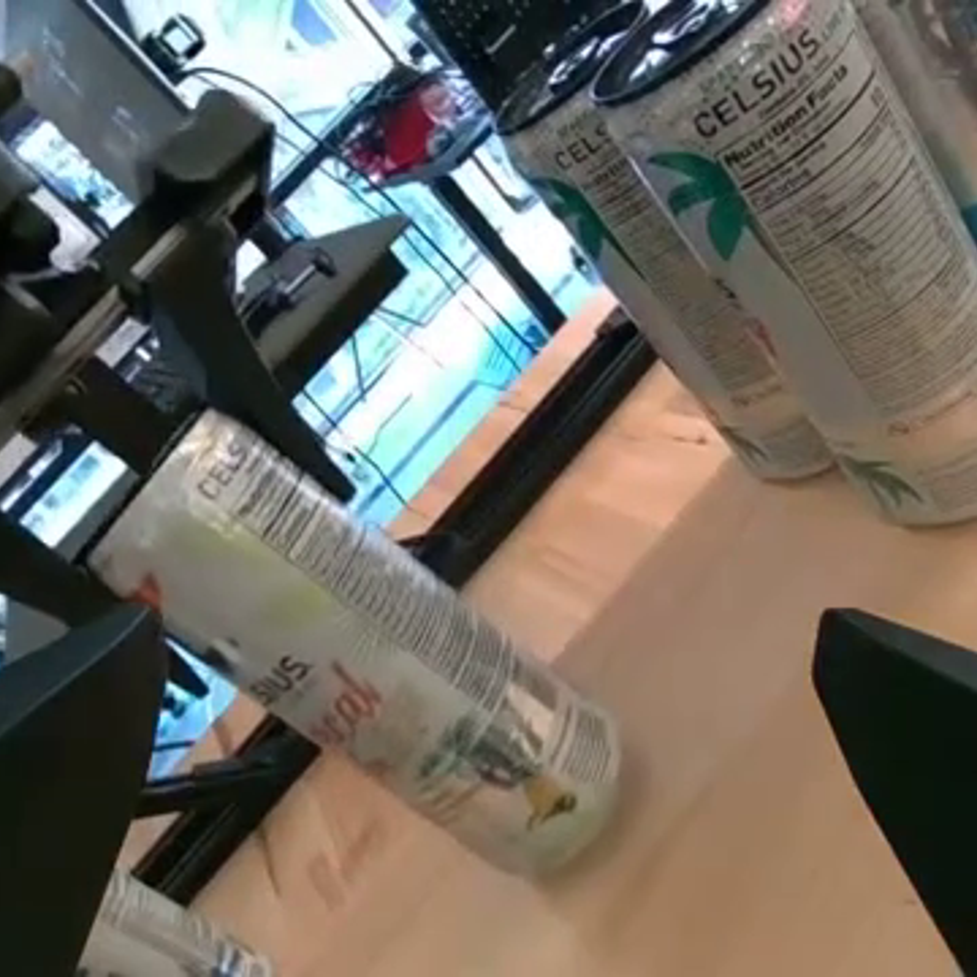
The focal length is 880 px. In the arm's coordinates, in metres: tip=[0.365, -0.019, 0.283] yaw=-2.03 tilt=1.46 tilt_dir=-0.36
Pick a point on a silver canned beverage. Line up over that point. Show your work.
Silver canned beverage: at (362, 639)
Spot straight below the gripper: below the image
Gap right in the image ≈ -0.072 m
Gap up in the image ≈ 0.094 m
Image right, in the arm's axes = (cos(yaw), sin(yaw)) = (cos(-2.03), sin(-2.03)) = (-0.443, -0.896)
Image up, in the arm's axes = (-sin(yaw), cos(yaw)) = (0.896, -0.443)
Move = gap right × image right + gap up × image up = -0.072 × (-0.443, -0.896) + 0.094 × (0.896, -0.443) = (0.116, 0.023) m
Target = tip + move = (0.365, -0.019) + (0.116, 0.023) = (0.481, 0.004) m
Length of the move = √(0.116² + 0.023²) = 0.118 m
Lined up already (within 0.02 m)? 0.118 ≥ 0.02, so no
